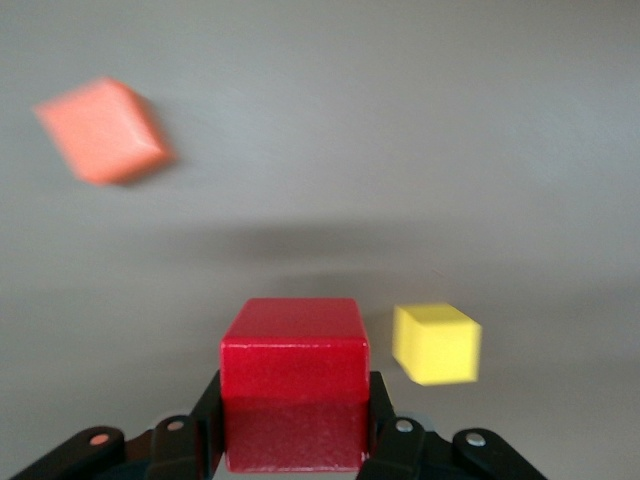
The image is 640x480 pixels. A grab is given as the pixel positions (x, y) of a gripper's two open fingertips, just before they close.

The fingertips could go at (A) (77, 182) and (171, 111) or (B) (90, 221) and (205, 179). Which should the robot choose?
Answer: A

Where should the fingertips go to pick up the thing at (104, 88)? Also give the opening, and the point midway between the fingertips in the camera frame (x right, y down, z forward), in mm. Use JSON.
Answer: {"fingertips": [[62, 172], [173, 104]], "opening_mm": 88, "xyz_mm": [-141, -73, 265]}

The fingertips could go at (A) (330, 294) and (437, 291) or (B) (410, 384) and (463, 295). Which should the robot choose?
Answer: B

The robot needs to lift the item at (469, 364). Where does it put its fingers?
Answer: [[380, 337], [480, 330]]

